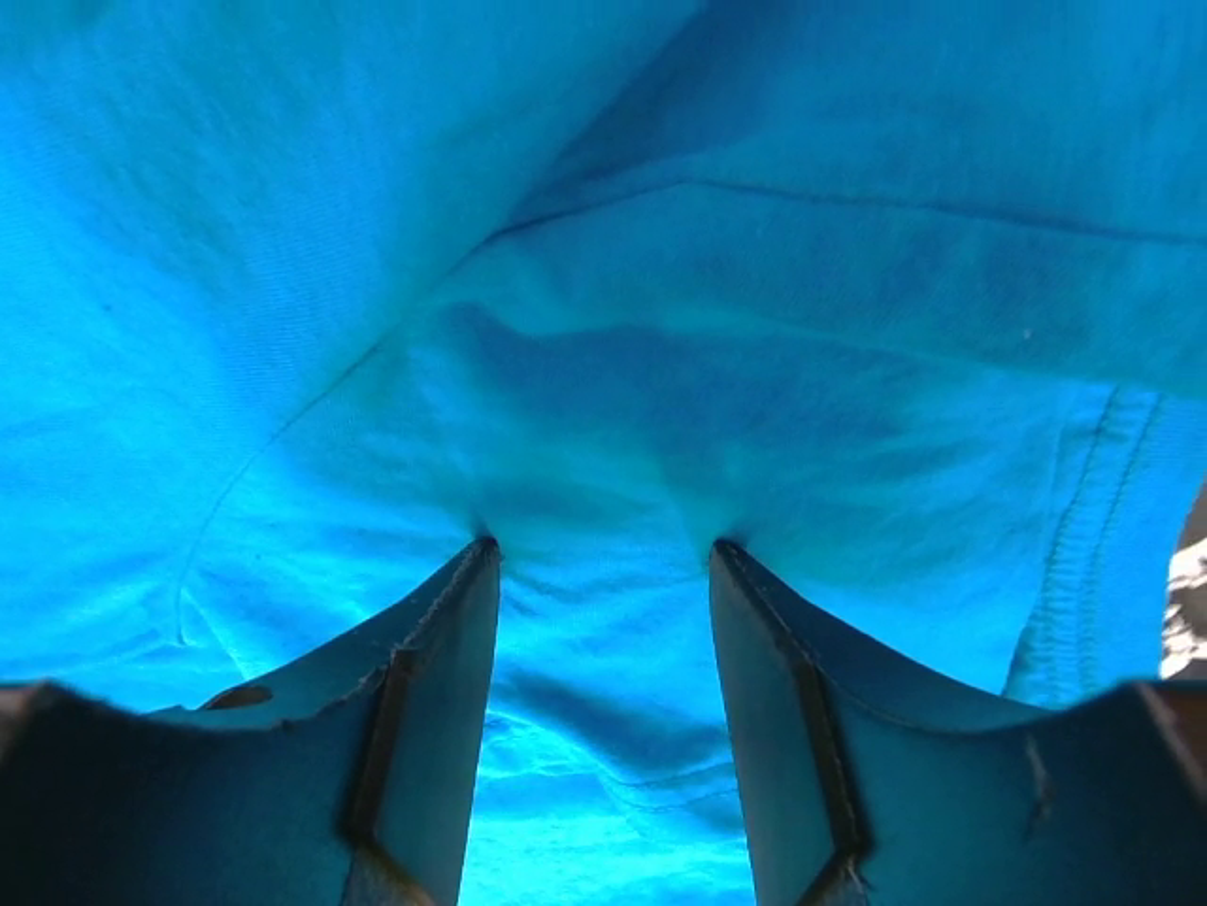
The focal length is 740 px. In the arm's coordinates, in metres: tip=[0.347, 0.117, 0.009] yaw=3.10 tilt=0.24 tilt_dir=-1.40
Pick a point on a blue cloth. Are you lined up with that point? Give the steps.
Blue cloth: at (613, 284)
Going straight down, the gripper lands at: (602, 557)
Gap right in the picture ≈ 0.003 m
Gap up in the picture ≈ 0.059 m
Picture right, in the arm's axes = (cos(yaw), sin(yaw)) = (cos(3.10), sin(3.10)) = (-0.999, 0.042)
Picture up, in the arm's axes = (-sin(yaw), cos(yaw)) = (-0.042, -0.999)
Move = gap right × picture right + gap up × picture up = 0.003 × (-0.999, 0.042) + 0.059 × (-0.042, -0.999) = (-0.005, -0.059) m
Goal = tip + move = (0.347, 0.117) + (-0.005, -0.059) = (0.342, 0.058) m
Length of the move = √((-0.005)² + (-0.059)²) = 0.059 m
Lined up (within 0.02 m)? 0.059 ≥ 0.02, so no
